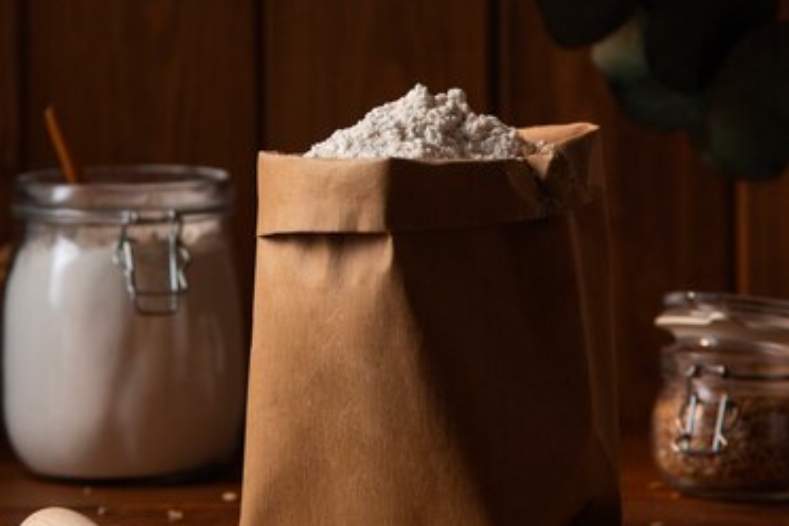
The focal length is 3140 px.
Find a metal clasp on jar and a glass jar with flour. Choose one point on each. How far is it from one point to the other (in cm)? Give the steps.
Metal clasp on jar: pixel (153, 264), depth ≈ 148.3 cm
Glass jar with flour: pixel (124, 325), depth ≈ 147.2 cm
Gap across the image ≈ 3.1 cm
Depth gap = 148.3 - 147.2 = 1.1 cm
Total distance = √(gap across the image² + depth gap²) = √(3.1² + 1.1²) = 3.3 cm
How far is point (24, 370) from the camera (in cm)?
149.5
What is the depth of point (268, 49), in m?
1.644
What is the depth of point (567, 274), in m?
1.305
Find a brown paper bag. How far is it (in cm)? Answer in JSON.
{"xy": [431, 367], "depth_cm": 127.8}
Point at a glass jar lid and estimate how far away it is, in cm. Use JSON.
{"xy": [124, 194], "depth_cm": 150.2}
